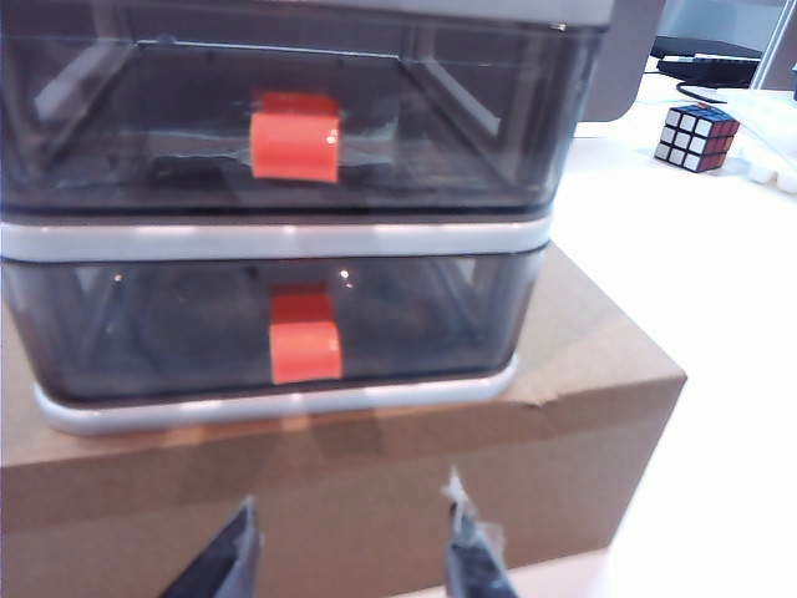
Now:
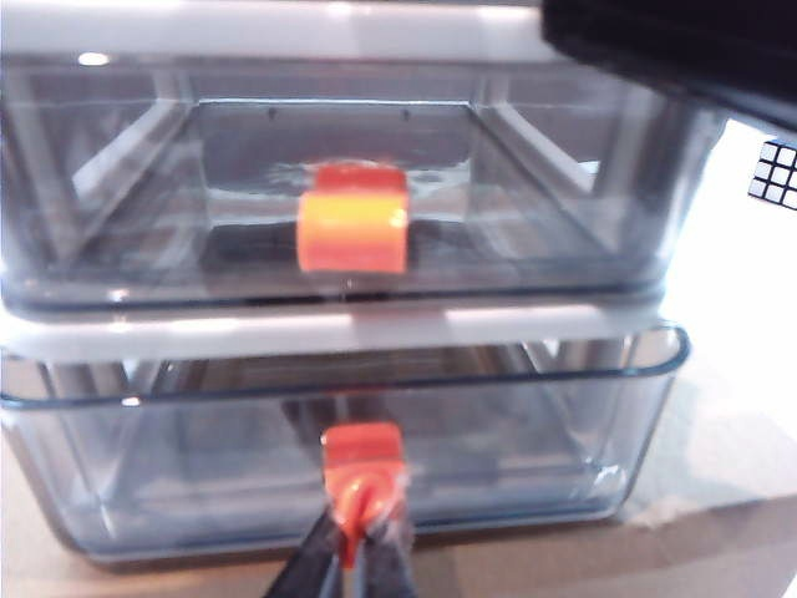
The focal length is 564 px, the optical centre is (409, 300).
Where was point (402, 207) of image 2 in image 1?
[336, 128]
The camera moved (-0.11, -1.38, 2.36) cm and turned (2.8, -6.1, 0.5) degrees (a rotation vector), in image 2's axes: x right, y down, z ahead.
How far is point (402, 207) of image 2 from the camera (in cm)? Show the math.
Same point in image 1: (336, 128)
Lens distortion: small
Corrected for the turn = (336, 128) rotated by (-2.8, 6.1, -0.5) degrees = (396, 159)
Shift in y = 159 − 207 = -48 px
Pixels from centre = 159 − 300 = -141 px
Depth = (focal length × move down − pixels from centre × move ahead) ÷ shift = (564 × (-1.38) − (-141) × 2.36) ÷ (-48) = (-778.32 − (-332.76)) ÷ (-48) = -445.56 ÷ (-48) = 9.3 cm
